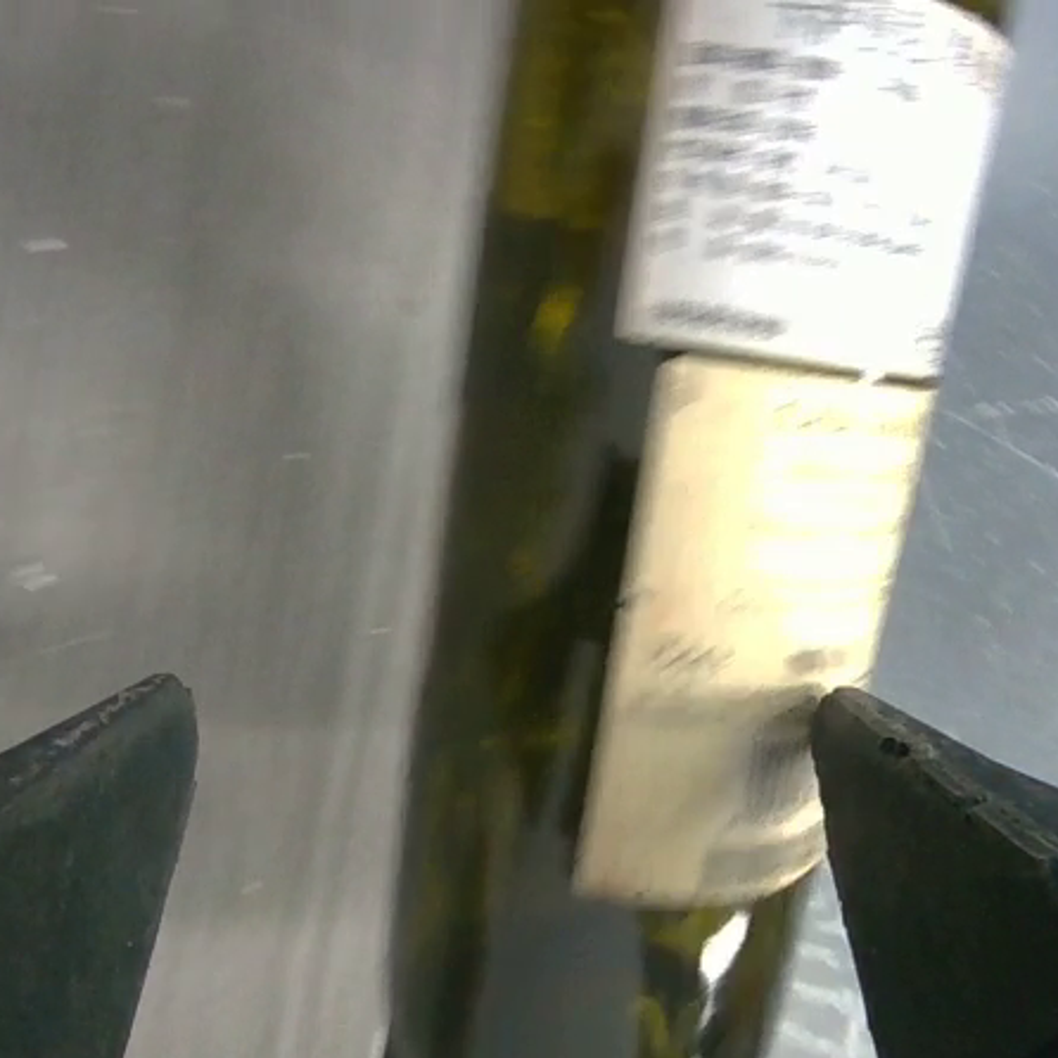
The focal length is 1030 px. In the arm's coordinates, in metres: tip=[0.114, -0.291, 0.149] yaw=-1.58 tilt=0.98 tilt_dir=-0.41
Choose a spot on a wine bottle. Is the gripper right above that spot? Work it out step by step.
Wine bottle: at (743, 141)
Spot straight below the gripper: (499, 698)
Offset right in the picture ≈ 0.014 m
Offset up in the picture ≈ 0.070 m
Picture right, in the arm's axes = (cos(yaw), sin(yaw)) = (cos(-1.58), sin(-1.58)) = (-0.009, -1.000)
Picture up, in the arm's axes = (-sin(yaw), cos(yaw)) = (1.000, -0.009)
Move = offset right × picture right + offset up × picture up = 0.014 × (-0.009, -1.000) + 0.070 × (1.000, -0.009) = (0.070, -0.015) m
Goal = tip + move = (0.114, -0.291) + (0.070, -0.015) = (0.184, -0.306) m
Length of the move = √(0.070² + (-0.015)²) = 0.072 m
Lined up (within 0.02 m)? 0.072 ≥ 0.02, so no
